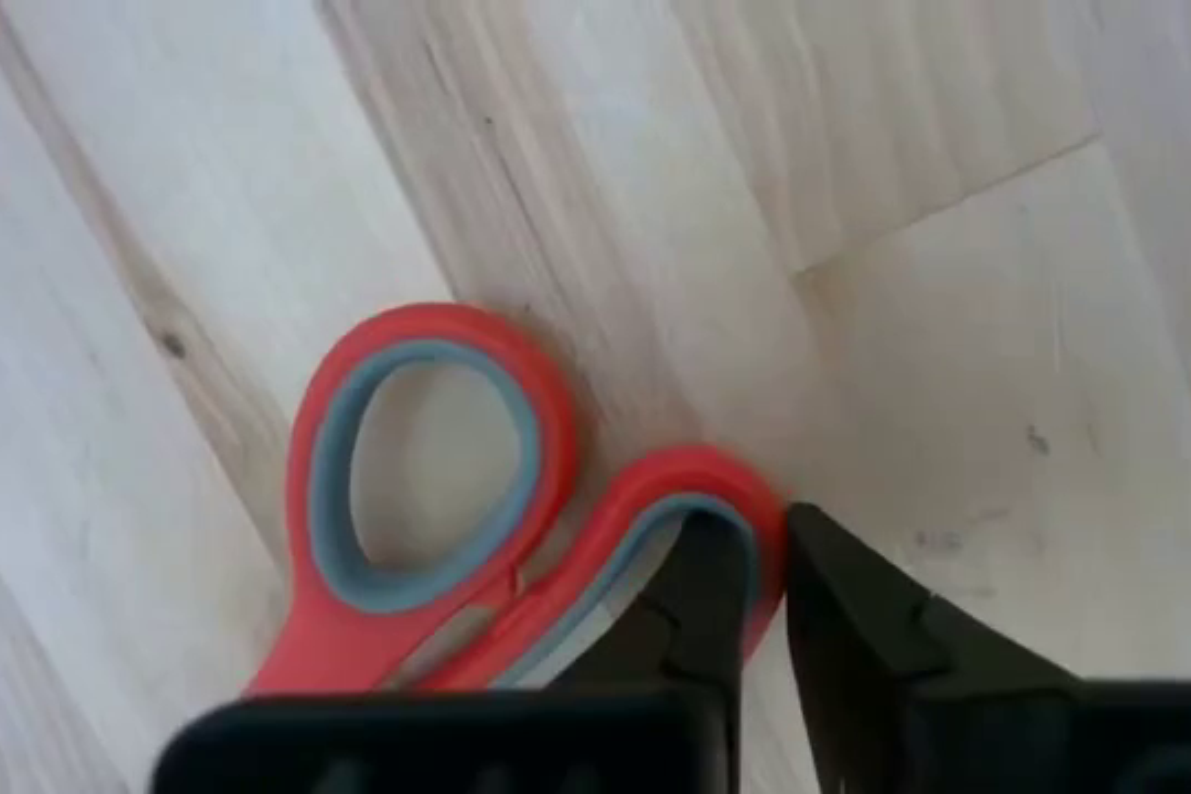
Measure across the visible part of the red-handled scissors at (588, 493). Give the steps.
Real span ≈ 6.0 cm
Endpoints: (288, 500), (771, 490)
Apparent span = √((771 − 288)² + (500 − 490)²) = 483 px
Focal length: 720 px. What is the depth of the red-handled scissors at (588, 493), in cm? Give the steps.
Depth = focal length × real span / apparent span = 720 × 6.0 / 483 = 8.9 cm
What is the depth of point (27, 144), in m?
0.090
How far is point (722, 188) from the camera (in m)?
0.081
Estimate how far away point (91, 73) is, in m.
0.088
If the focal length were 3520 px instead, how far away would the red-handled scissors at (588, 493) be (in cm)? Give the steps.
Depth = focal length × real span / apparent span = 3520 × 6.0 / 483 = 43.7 cm
